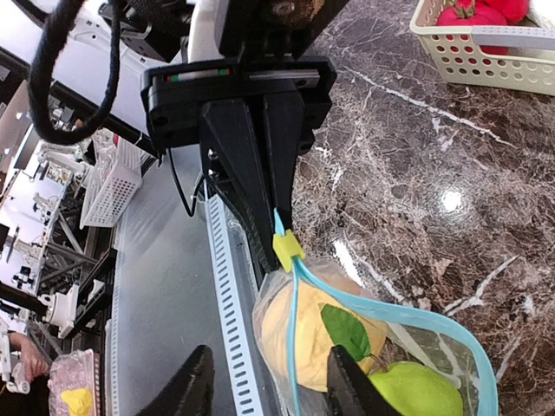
**Which lies at the greater depth: the spot at pixel (318, 89) or the spot at pixel (439, 75)?
(A) the spot at pixel (439, 75)
(B) the spot at pixel (318, 89)**
(A) the spot at pixel (439, 75)

**From where this photo was taken, how far away is the spot at pixel (344, 28)?
(A) 90 centimetres
(B) 11 centimetres
(C) 22 centimetres
(D) 44 centimetres**
(D) 44 centimetres

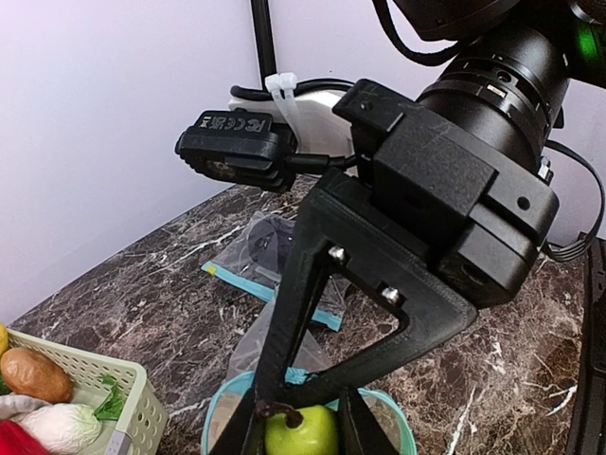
**Which lies at the greater depth: the spot at pixel (81, 432) or the spot at pixel (233, 204)?
(A) the spot at pixel (81, 432)
(B) the spot at pixel (233, 204)**
(B) the spot at pixel (233, 204)

**From where this photo was taken, how far away is the spot at pixel (301, 24)?
(A) 93 centimetres
(B) 62 centimetres**
(B) 62 centimetres

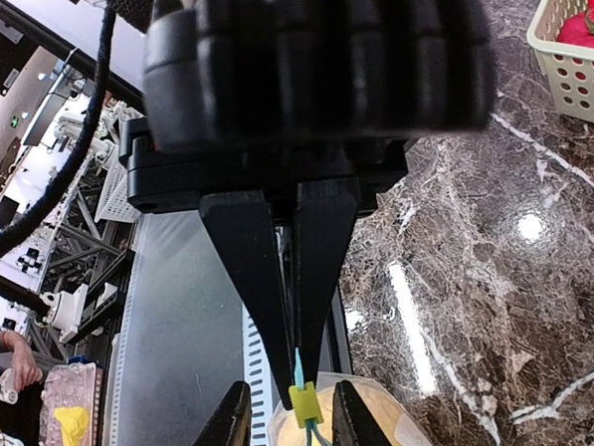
**Which lies at the greater depth: the spot at pixel (432, 157) or the spot at pixel (21, 107)?
(A) the spot at pixel (21, 107)
(B) the spot at pixel (432, 157)**
(A) the spot at pixel (21, 107)

**From where this photo was taken, how far away is the spot at pixel (547, 270)?
(A) 19 centimetres
(B) 5 centimetres
(C) 9 centimetres**
(A) 19 centimetres

